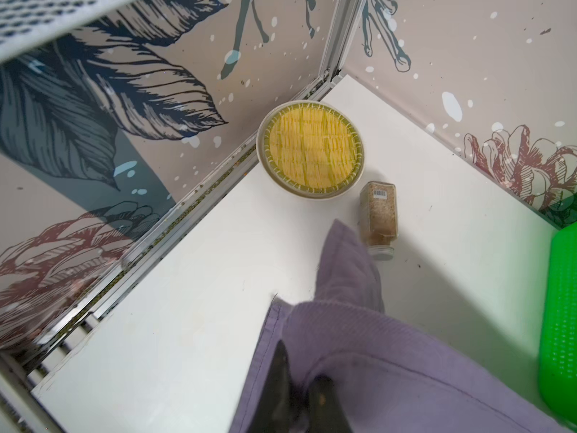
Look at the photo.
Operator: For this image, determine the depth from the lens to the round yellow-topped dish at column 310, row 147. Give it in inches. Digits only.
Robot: 17.6
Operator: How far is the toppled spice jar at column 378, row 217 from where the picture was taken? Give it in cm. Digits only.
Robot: 37.3
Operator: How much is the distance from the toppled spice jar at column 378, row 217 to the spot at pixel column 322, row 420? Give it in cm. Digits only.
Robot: 34.2
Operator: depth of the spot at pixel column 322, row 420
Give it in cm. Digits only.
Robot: 6.1
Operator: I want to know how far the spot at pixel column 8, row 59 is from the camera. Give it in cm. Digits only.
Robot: 16.8
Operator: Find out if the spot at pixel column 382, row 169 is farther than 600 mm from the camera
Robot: No
